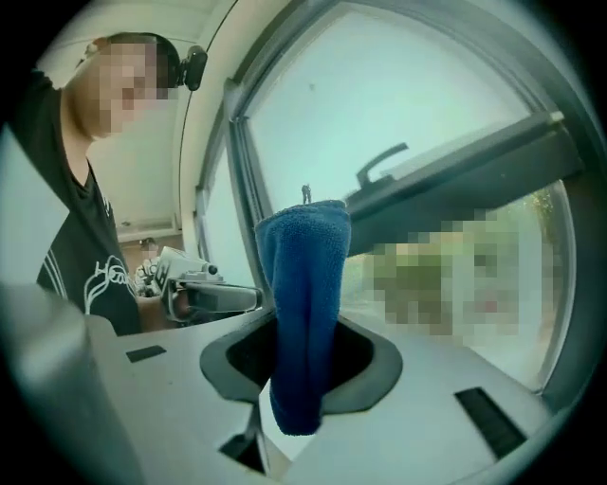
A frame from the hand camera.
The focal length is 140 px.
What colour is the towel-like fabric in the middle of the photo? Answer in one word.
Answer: Blue
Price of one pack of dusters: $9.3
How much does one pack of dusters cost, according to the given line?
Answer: One pack of dusters costs $9.3.
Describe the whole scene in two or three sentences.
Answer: A round fisheye view shows a piece of fabric hanging upright in front of the camera, above a pale surface with a dark opening. On the left stands a person with a blurred face, wearing headgear and a printed shirt, with some pale equipment nearby. Large framed windows fill the right side, with a blurred view of greenery outside.
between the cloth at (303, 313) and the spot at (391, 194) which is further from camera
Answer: That's the spot at (391, 194).
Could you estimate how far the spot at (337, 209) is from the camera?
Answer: It's about 90 millimetres away.
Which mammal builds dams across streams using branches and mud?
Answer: The beaver builds dams across streams using branches and mud.
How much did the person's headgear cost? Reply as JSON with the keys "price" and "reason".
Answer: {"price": null, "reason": "The photo does not show what the headgear cost."}
